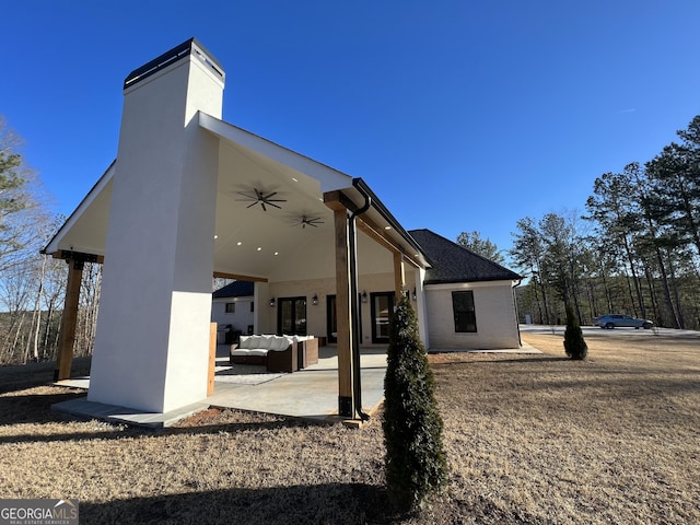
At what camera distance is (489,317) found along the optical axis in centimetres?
1108

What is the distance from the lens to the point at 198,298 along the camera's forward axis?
471cm

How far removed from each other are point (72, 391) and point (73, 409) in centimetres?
176

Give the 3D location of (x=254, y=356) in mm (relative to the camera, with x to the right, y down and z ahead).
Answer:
(-2714, 2652, 8336)

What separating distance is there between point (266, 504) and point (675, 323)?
32.5 m

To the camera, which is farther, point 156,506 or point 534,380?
point 534,380

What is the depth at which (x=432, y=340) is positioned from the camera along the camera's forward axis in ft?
38.7

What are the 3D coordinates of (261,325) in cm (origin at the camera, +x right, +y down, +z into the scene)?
(-406, 290, 1354)

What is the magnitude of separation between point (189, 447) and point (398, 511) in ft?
7.88

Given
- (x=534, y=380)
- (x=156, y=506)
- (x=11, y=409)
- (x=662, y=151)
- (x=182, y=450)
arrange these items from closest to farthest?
(x=156, y=506)
(x=182, y=450)
(x=11, y=409)
(x=534, y=380)
(x=662, y=151)

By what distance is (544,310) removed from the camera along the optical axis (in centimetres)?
3142

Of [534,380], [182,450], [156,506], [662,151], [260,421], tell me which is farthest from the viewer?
[662,151]

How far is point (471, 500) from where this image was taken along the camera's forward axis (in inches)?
87.0

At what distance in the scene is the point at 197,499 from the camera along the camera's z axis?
90.4 inches

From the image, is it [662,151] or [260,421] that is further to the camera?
[662,151]

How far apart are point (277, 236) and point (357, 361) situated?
795cm

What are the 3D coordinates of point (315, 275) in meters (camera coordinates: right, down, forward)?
(-1.55, 0.57, 13.26)

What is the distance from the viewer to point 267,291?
45.9 ft

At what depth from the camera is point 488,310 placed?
11109mm

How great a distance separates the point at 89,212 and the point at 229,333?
1010 cm

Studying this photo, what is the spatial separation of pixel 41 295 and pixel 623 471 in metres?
23.6

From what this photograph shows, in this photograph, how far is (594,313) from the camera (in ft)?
102

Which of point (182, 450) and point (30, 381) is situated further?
point (30, 381)
